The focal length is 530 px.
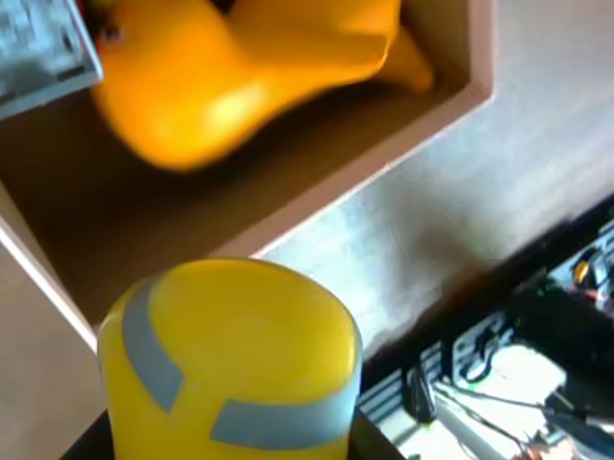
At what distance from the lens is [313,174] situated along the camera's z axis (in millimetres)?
220

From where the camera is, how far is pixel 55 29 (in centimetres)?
13.8

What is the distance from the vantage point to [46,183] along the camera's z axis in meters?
0.230

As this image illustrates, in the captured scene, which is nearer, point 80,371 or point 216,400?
point 216,400

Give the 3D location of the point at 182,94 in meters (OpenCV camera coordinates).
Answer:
(-0.044, -0.047, 0.180)

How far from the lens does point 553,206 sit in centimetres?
51.4

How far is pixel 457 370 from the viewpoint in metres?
0.495

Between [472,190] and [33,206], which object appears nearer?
[33,206]

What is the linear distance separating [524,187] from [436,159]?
0.405 ft

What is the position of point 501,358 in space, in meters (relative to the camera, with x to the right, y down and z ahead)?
(0.181, 0.122, 0.523)

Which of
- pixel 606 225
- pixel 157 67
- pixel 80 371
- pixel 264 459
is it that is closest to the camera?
pixel 264 459

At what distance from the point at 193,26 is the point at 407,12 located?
0.094 metres

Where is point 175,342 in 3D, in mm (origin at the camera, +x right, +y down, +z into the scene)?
(-20, 17, 78)

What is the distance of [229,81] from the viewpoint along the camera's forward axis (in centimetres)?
18.6

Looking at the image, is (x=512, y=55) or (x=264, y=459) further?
(x=512, y=55)

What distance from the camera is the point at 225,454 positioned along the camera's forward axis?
73 mm

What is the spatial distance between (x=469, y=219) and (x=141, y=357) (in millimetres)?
399

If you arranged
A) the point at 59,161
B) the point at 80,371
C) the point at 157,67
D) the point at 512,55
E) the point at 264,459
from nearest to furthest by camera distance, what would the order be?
the point at 264,459 → the point at 157,67 → the point at 59,161 → the point at 80,371 → the point at 512,55

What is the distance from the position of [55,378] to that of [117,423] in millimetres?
244

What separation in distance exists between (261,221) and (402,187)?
0.194 m

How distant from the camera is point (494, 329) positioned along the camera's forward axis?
0.499 metres

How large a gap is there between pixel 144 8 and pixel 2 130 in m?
0.086

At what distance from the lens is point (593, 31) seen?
1.393 ft
